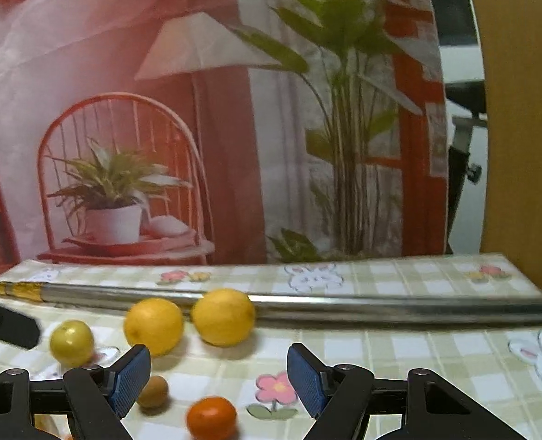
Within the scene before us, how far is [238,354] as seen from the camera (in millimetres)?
306

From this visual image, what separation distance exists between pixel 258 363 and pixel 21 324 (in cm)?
21.4

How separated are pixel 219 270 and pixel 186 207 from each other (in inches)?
9.79

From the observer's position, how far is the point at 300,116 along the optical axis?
64.6cm

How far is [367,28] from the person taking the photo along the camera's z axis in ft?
1.927

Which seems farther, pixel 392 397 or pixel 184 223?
pixel 184 223

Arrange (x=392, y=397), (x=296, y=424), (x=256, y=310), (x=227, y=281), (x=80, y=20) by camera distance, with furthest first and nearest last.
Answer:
(x=80, y=20)
(x=227, y=281)
(x=256, y=310)
(x=296, y=424)
(x=392, y=397)

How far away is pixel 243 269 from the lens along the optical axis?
1.663 feet

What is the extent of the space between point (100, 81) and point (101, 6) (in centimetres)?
18.2

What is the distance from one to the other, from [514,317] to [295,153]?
485mm

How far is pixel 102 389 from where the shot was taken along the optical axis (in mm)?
84

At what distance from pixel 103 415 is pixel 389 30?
0.727 m

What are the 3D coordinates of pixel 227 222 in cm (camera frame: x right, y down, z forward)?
(-9.0, 0.5, 71.9)

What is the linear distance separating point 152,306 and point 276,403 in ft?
0.480

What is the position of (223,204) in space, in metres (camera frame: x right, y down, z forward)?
(-0.097, -0.031, 0.708)

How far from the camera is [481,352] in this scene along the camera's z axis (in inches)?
10.64

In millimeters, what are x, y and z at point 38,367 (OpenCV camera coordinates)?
(-239, 148, 276)

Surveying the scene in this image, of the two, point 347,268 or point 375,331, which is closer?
point 375,331

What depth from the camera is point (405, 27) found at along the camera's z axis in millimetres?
580

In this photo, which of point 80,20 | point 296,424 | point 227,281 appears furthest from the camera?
point 80,20

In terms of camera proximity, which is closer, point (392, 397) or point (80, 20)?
point (392, 397)

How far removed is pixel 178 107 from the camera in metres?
0.648

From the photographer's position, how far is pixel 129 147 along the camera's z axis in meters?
0.675
